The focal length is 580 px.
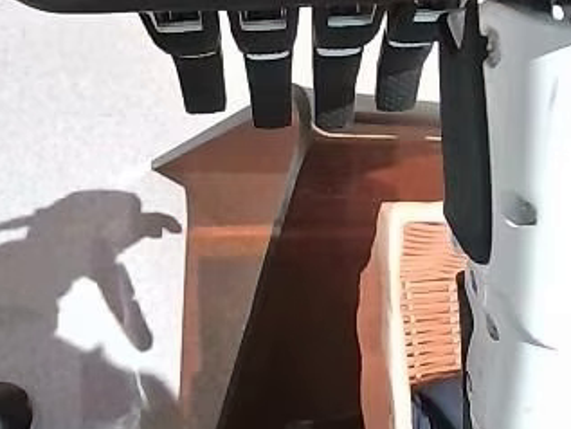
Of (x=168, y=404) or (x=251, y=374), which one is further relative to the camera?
(x=168, y=404)

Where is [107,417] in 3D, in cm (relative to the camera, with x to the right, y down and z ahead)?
(-16.5, 18.5, 56.4)

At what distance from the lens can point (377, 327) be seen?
24.1 cm

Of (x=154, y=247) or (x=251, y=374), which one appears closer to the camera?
(x=251, y=374)

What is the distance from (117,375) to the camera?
575mm

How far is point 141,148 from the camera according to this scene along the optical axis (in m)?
0.637

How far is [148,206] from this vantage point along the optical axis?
625 millimetres

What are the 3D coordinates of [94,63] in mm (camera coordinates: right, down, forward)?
(-211, -166, 634)

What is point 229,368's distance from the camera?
2.038 feet

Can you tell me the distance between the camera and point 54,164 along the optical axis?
0.592 meters

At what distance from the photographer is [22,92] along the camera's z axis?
592 mm

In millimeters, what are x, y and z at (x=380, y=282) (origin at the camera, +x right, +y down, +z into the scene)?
(38, 26, 234)

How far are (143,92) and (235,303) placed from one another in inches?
10.08

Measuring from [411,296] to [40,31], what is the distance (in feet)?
1.685

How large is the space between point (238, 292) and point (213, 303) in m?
0.031

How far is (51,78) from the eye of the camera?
60.9 cm

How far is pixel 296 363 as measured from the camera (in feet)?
1.297

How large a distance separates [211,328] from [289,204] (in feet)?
1.105

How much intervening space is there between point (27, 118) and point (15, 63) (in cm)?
6.0

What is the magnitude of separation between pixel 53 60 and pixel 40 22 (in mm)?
45
